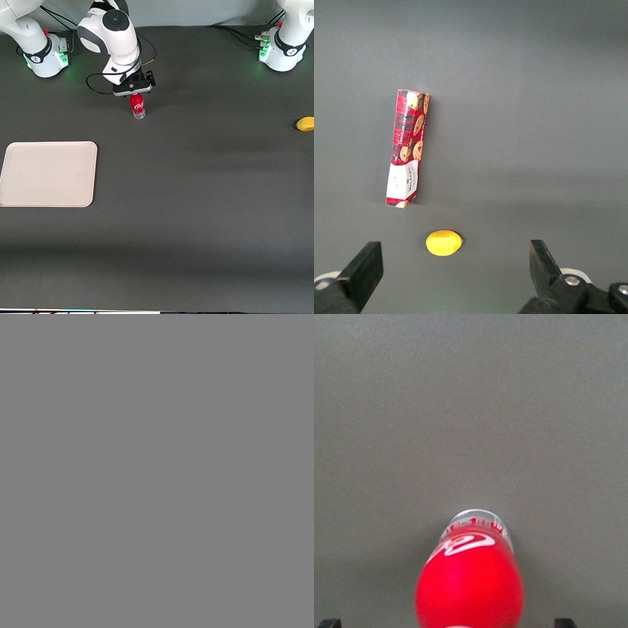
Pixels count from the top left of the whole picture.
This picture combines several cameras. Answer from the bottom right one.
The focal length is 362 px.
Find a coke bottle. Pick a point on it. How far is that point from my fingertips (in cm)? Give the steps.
Where the fingertips would meet: pixel (444, 625), depth ≈ 15.5 cm
Coke bottle: pixel (470, 598), depth ≈ 13.8 cm
Forward = object depth − fingertip depth = 13.8 − 15.5 = -1.7 cm
Right of the fingertips ≈ 1.1 cm
Down from the fingertips ≈ -1.6 cm
Distance = √(forward² + right² + down²) = √((-1.7)² + 1.1² + (-1.6)²) = 2.6 cm
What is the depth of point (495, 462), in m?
0.270
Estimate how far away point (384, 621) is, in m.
0.289
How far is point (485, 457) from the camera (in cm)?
26.9
